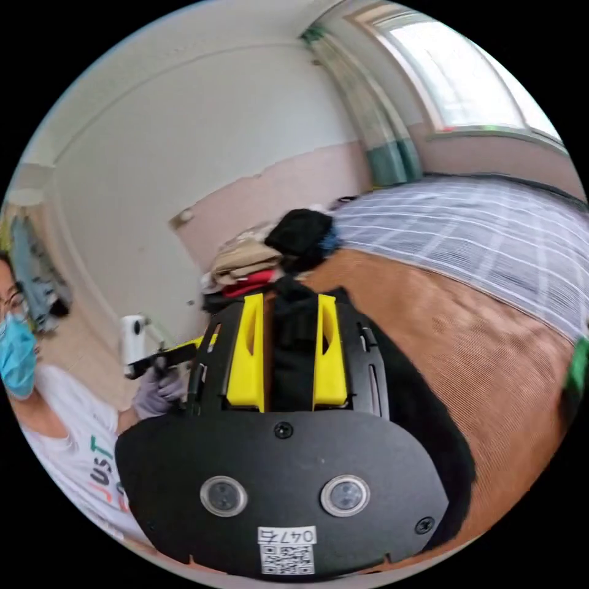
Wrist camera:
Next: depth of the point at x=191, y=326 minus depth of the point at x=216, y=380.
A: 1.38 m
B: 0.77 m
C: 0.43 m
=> A
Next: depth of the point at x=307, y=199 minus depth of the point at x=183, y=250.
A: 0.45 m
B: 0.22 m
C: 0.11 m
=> B
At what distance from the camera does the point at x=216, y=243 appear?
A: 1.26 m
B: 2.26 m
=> A
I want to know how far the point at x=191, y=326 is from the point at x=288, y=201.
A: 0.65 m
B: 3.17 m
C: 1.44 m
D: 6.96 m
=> C
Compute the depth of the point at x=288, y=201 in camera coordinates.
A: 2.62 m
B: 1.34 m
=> B
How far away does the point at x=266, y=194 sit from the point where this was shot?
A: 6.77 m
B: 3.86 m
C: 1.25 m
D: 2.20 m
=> C
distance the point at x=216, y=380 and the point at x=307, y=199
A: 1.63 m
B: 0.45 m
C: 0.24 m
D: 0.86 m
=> A
